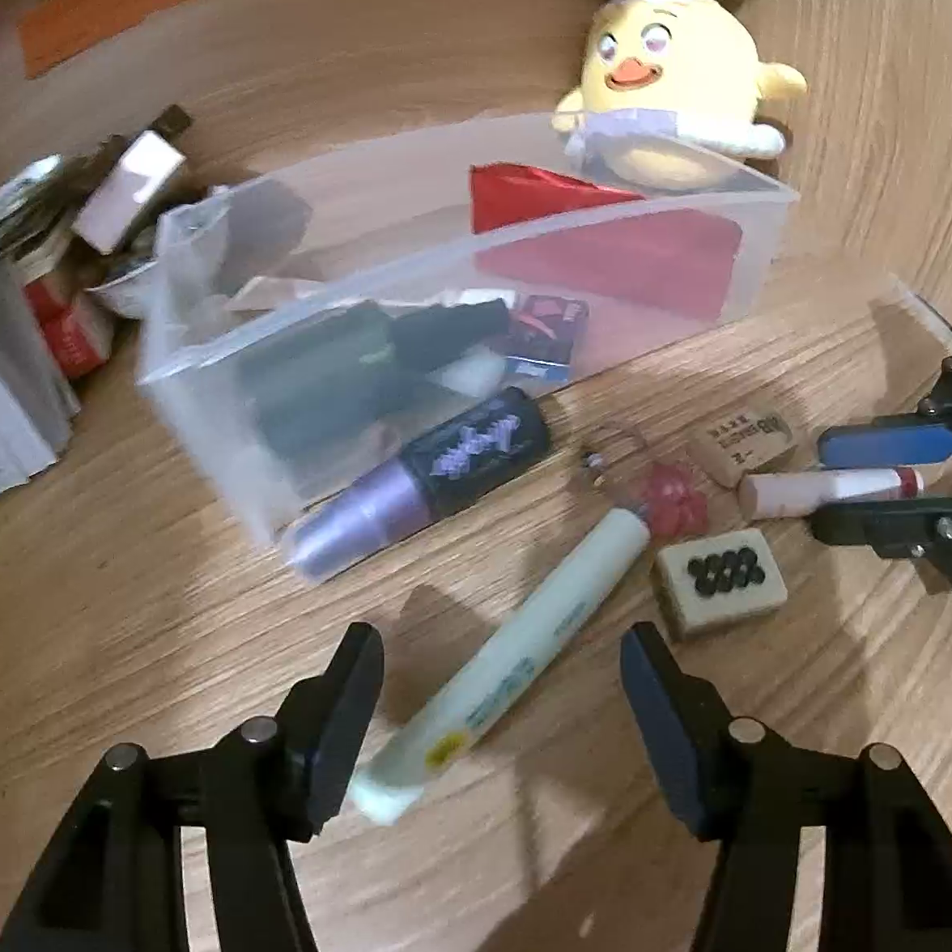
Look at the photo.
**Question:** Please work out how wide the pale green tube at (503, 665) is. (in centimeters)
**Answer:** About 1.6 centimeters.

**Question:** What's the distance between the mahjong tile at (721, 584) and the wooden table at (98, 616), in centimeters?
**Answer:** About 21.6 centimeters.

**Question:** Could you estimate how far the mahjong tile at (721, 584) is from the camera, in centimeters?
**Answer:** About 12.5 centimeters.

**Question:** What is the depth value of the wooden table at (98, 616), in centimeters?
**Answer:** About 14.1 centimeters.

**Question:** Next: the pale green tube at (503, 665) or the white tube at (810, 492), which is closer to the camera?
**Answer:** The pale green tube.

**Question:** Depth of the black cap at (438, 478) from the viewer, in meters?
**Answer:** About 0.141 meters.

